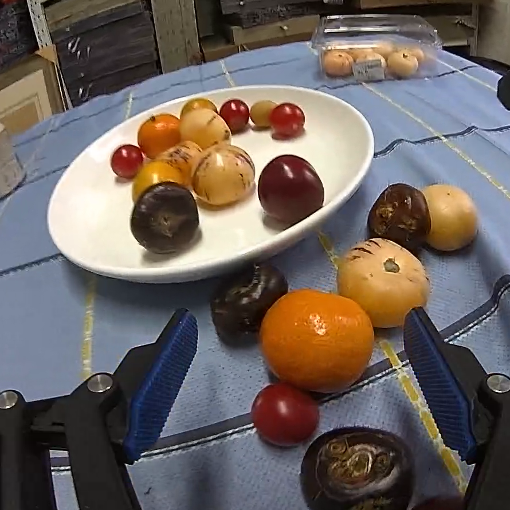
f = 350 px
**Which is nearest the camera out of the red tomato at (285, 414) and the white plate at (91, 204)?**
The red tomato.

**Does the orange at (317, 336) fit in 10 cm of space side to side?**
Yes.

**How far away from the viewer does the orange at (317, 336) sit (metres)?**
About 0.127 m.

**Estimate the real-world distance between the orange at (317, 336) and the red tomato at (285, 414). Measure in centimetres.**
About 3.4 cm.

